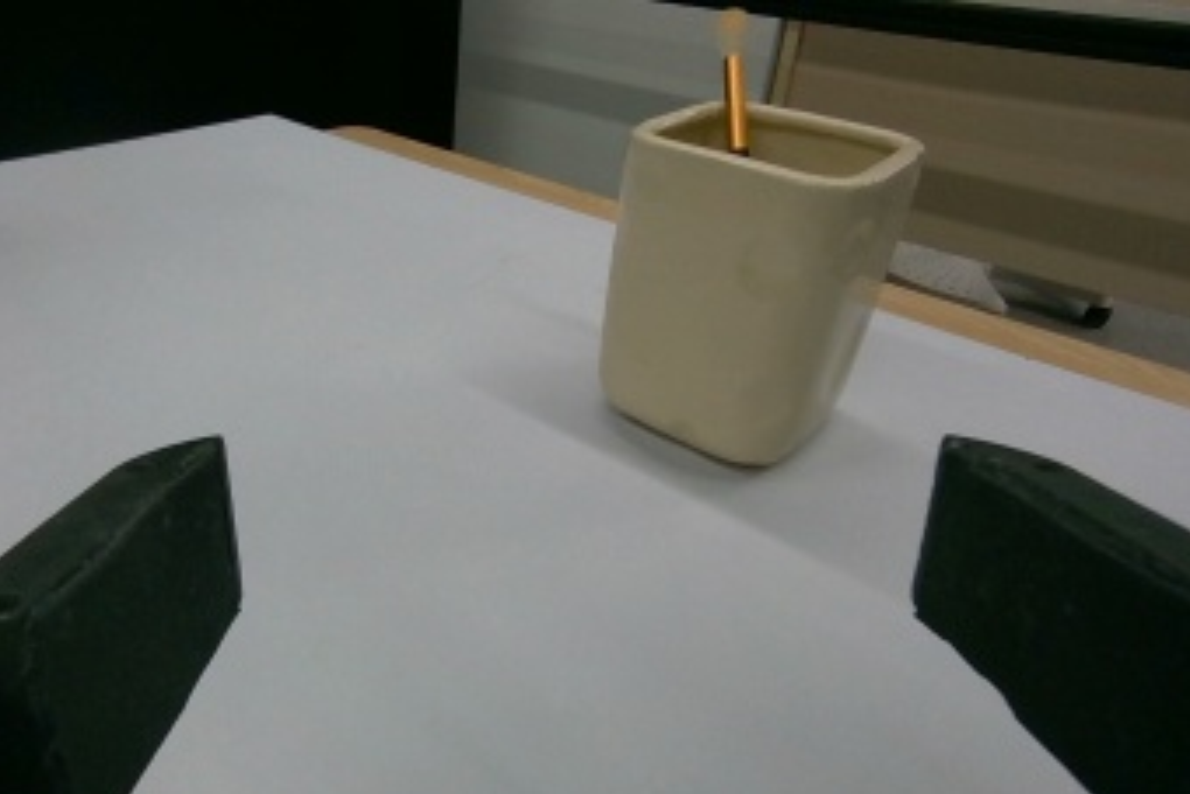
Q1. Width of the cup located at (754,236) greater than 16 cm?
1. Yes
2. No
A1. 2

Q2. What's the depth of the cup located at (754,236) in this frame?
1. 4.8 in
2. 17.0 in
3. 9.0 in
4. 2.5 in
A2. 3

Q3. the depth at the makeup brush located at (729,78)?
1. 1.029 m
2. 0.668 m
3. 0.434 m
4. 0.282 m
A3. 4

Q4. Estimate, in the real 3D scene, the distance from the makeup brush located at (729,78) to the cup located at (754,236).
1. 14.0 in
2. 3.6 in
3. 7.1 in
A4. 2

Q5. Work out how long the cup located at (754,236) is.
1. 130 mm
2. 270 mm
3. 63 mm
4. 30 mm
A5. 1

